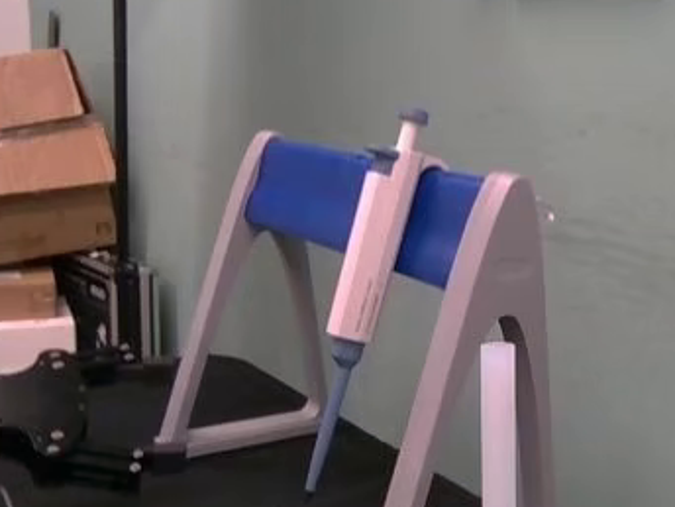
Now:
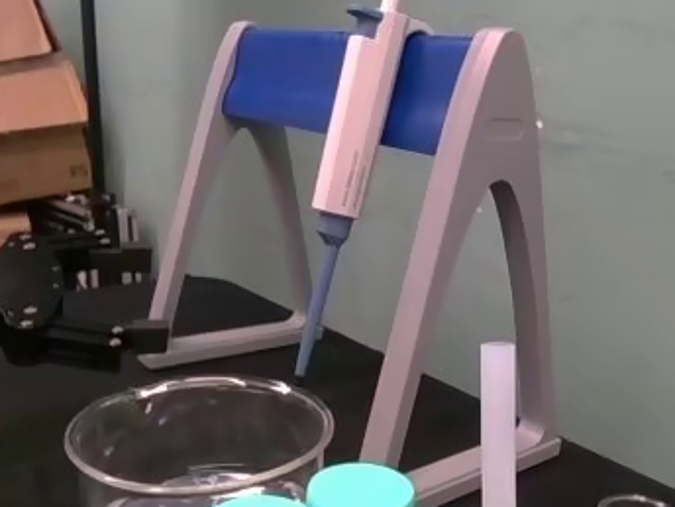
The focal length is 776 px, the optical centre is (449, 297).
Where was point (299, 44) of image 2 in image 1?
[321, 162]
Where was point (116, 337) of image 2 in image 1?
[136, 461]
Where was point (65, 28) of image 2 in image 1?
[97, 91]
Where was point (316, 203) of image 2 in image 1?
[331, 327]
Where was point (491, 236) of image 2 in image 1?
hidden
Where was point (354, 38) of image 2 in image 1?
[371, 174]
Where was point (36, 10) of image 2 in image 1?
[71, 75]
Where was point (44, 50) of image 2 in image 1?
[76, 112]
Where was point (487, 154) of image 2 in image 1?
[494, 291]
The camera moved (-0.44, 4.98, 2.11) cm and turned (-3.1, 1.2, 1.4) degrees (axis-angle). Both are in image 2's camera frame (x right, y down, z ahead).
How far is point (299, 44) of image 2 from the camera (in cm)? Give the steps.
Same point in image 1: (321, 162)
Lens distortion: small
Without the rotation = (321, 162) rotated by (3.1, -1.2, -1.4) degrees = (299, 121)
Disparity in y = 121 − 44 = 77 px
Pixels from centre = 121 − 297 = -176 px
Depth = (focal length × move down − pixels from centre × move ahead) / disparity = (776 × 4.98 − (-176) × 2.11) / 77 = (3864.48 − (-371.36)) / 77 = 4235.84 / 77 = 55.0 cm
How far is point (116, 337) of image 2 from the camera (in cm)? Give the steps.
Same point in image 1: (136, 461)
Lens distortion: small
Without the rotation = (136, 461) rotated by (3.1, -1.2, -1.4) degrees = (124, 427)
Disparity in y = 427 − 337 = 90 px
Pixels from centre = 427 − 297 = 130 px
Depth = (focal length × move down − pixels from centre × move ahead) / disparity = (776 × 4.98 − 130 × 2.11) / 90 = (3864.48 − 274.3) / 90 = 3590.18 / 90 = 39.9 cm
